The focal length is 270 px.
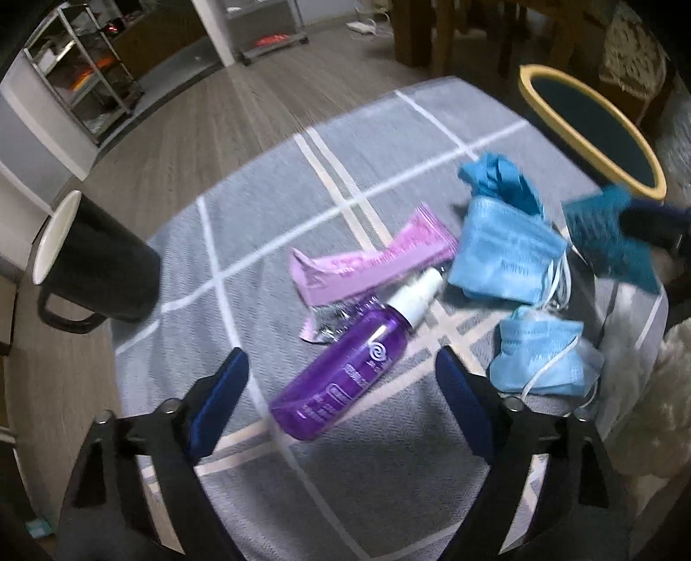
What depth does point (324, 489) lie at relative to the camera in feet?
0.430

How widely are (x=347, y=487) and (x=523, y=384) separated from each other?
124 mm

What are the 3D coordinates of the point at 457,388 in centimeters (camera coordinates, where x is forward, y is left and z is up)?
(8.7, -4.3, -4.0)

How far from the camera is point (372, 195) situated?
20.3 cm

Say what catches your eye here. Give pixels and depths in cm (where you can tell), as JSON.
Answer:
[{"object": "grey checked cloth", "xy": [389, 466], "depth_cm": 13.2}, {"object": "black mug", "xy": [108, 268]}, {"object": "crumpled blue glove", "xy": [501, 181], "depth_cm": 13.8}, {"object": "pink wrapper", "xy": [372, 263], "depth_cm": 16.3}, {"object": "purple spray bottle", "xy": [346, 367], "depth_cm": 13.3}]

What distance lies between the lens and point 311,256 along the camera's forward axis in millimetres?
192

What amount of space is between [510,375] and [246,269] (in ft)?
0.651

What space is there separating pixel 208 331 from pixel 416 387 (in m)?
0.152

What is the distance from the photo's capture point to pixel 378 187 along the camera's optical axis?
205 mm

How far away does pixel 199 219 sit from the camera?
0.223 m

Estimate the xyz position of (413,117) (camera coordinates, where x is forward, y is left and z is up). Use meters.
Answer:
(0.230, -0.074, 0.171)

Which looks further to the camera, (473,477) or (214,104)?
(214,104)

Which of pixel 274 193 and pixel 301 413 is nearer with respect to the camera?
pixel 301 413

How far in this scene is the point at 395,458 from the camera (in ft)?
0.437

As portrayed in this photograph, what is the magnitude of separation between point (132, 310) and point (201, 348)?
81 mm

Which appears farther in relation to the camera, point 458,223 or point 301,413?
point 458,223

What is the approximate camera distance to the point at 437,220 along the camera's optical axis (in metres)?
0.183

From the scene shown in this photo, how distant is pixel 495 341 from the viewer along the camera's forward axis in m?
0.150
